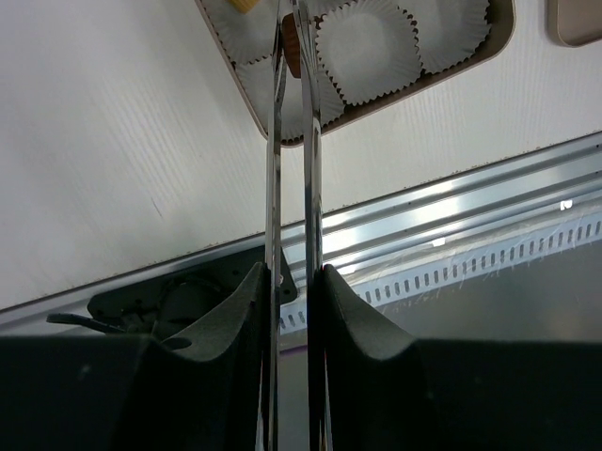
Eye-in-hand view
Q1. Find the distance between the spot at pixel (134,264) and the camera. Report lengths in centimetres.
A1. Around 35.3 centimetres.

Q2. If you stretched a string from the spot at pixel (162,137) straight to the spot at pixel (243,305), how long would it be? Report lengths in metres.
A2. Close to 0.244 metres.

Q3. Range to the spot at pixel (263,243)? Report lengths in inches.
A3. 14.2 inches.

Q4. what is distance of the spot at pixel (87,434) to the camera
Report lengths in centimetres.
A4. The spot at pixel (87,434) sits about 2.9 centimetres away.

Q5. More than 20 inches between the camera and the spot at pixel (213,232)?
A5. no

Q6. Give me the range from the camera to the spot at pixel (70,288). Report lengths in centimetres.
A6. 35.6 centimetres, roughly.

